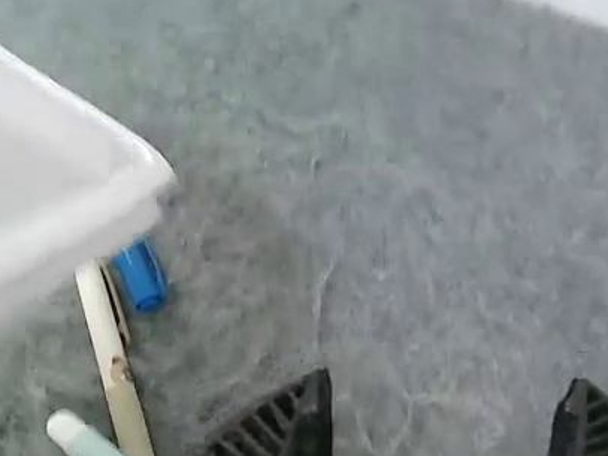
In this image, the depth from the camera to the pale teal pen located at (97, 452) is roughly 27.0 cm.
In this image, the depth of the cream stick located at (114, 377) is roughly 29.0 cm.
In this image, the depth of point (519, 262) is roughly 33.0 cm.
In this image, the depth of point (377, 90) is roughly 39.9 cm.
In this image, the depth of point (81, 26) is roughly 43.6 cm.
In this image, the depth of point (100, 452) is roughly 27.0 cm.
